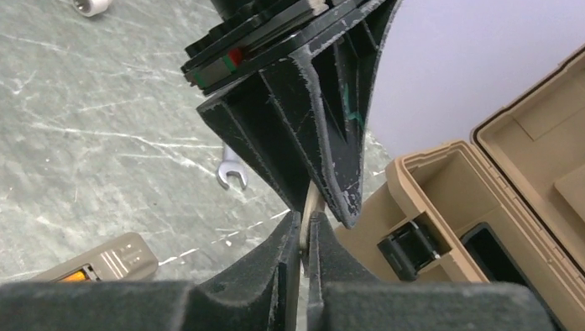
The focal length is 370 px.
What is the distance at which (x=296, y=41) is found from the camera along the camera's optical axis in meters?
0.129

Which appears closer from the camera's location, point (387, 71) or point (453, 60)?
point (453, 60)

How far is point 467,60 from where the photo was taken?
632 millimetres

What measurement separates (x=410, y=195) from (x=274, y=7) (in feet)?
1.025

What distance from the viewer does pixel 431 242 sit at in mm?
391

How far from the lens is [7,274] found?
1.049 feet

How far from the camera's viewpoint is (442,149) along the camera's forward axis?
507 mm

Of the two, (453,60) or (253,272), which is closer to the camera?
(253,272)

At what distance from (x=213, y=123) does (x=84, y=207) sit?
285mm

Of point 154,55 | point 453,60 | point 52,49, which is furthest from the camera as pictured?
point 453,60

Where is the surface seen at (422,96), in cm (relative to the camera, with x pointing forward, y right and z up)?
(70.2, 25.7, 13.6)

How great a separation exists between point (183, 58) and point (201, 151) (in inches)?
7.44

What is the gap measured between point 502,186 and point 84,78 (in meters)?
0.607

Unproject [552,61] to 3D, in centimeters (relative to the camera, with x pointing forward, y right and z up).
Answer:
(54.2, 40.9, 16.3)

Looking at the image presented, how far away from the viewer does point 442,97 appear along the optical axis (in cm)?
67.4

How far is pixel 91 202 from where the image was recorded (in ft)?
1.284

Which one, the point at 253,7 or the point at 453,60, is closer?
the point at 253,7

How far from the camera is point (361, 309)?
0.031 metres

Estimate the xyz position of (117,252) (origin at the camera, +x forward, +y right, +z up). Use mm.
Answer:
(352, -164, -82)

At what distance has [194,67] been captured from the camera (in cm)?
15.6

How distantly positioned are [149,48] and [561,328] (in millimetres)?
737

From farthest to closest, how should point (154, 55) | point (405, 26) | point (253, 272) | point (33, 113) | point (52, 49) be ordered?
point (405, 26) → point (154, 55) → point (52, 49) → point (33, 113) → point (253, 272)

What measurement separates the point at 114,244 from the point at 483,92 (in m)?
0.607
